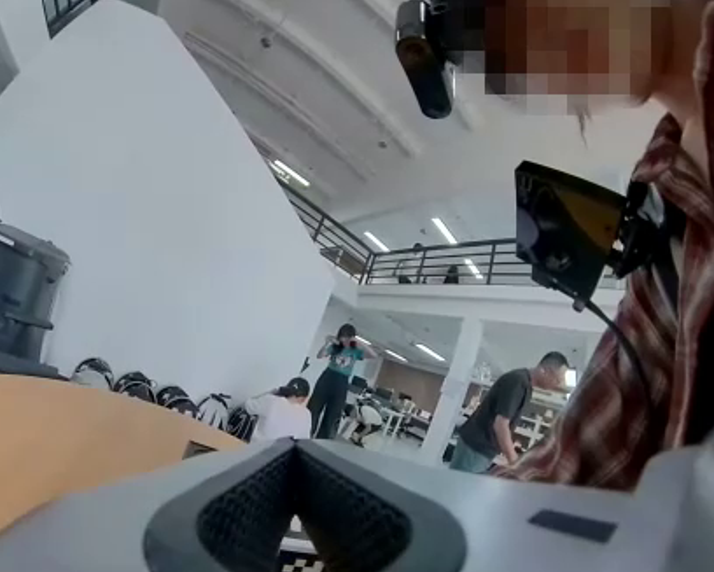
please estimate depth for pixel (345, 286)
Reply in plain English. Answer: Close to 607cm.
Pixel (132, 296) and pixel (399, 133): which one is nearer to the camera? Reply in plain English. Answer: Pixel (132, 296) is nearer the lens.
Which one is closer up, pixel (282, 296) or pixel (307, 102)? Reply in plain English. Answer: Pixel (282, 296) is nearer the lens.
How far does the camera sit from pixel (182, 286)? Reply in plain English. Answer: 204cm, roughly.
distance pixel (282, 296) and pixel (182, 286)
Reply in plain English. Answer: ~110cm
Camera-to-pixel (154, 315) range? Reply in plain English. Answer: It's roughly 184cm from the lens.
